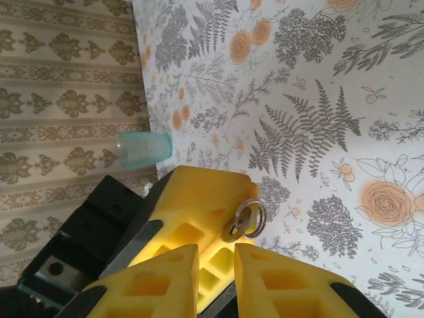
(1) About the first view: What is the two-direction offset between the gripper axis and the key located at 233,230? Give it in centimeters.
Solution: 0.7cm right, 0.4cm up
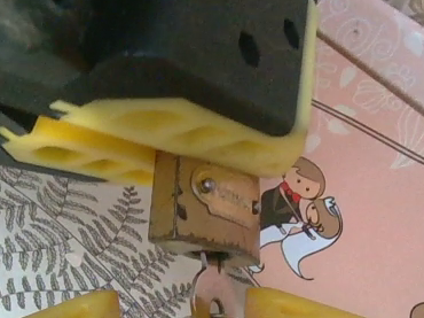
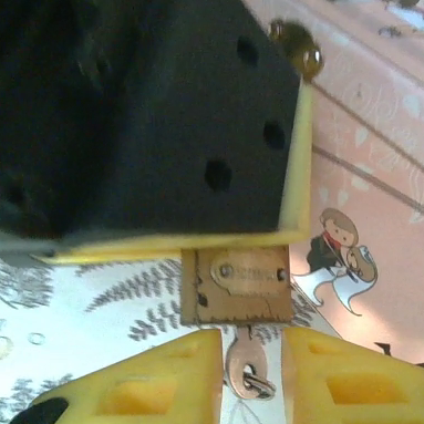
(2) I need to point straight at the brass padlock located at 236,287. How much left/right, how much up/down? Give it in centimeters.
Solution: 0.4cm left, 0.9cm up
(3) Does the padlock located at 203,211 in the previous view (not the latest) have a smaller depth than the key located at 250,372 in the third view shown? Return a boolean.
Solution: true
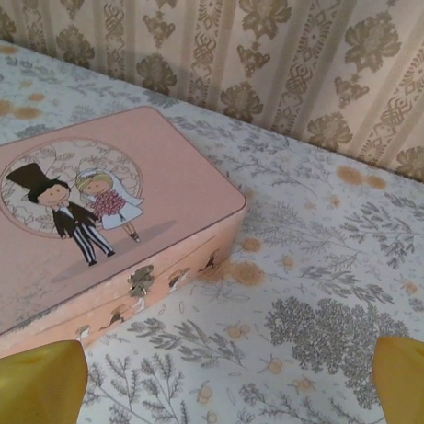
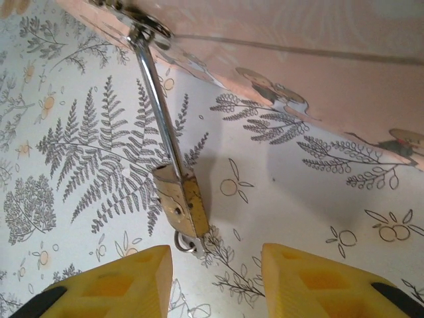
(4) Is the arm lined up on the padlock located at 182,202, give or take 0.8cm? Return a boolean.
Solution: false
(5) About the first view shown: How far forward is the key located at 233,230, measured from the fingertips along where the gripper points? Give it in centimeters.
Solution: around 1.0cm
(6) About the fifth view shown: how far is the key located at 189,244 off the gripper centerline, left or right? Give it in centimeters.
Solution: 1.3cm left
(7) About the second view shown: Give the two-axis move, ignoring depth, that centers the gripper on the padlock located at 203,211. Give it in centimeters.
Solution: 0.4cm right, 2.2cm up
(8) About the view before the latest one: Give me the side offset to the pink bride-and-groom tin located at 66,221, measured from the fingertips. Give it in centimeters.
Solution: 12.6cm left
